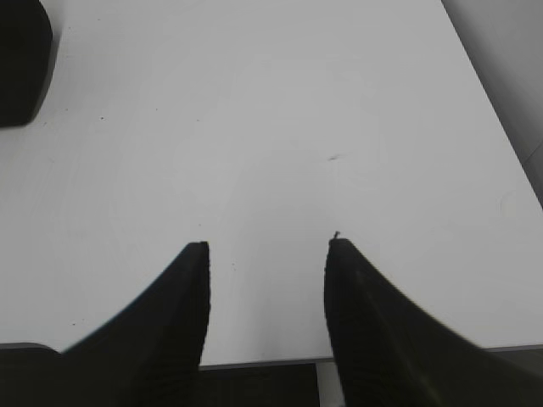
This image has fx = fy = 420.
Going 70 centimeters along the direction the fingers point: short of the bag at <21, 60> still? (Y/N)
N
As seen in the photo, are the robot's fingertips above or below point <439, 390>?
above
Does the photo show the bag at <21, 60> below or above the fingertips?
above
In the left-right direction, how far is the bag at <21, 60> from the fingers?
0.222 meters left
